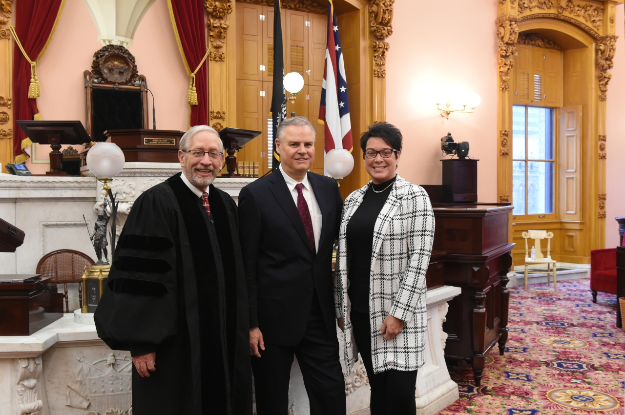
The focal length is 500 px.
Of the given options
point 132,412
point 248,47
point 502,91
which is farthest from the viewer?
point 502,91

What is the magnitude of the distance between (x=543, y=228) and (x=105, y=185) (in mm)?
9175

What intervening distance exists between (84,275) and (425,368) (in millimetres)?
2354

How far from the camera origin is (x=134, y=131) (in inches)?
161

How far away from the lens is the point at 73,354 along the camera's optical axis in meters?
2.62

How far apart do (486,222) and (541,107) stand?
7.07 meters

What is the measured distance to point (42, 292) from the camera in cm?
261

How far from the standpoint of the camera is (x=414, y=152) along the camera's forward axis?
7.94m

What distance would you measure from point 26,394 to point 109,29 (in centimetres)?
491

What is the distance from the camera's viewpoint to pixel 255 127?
714 centimetres

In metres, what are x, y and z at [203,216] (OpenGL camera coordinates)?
(-0.48, -0.04, -2.20)

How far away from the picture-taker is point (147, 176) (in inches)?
155

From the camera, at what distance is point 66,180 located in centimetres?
375

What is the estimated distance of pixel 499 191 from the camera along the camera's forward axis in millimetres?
8820

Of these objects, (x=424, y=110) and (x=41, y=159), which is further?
(x=424, y=110)

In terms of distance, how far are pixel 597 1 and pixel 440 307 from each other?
29.1ft

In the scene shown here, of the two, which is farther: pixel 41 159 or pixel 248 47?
pixel 248 47

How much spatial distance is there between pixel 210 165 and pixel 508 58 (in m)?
7.99

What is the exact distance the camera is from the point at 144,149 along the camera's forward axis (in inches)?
159

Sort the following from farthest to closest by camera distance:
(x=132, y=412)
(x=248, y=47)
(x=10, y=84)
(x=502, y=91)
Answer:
(x=502, y=91)
(x=248, y=47)
(x=10, y=84)
(x=132, y=412)

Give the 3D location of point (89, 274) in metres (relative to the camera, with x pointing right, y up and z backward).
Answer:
(-1.27, -0.38, -2.81)

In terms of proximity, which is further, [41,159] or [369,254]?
[41,159]

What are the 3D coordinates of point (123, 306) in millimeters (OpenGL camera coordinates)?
(-759, -400, -1992)
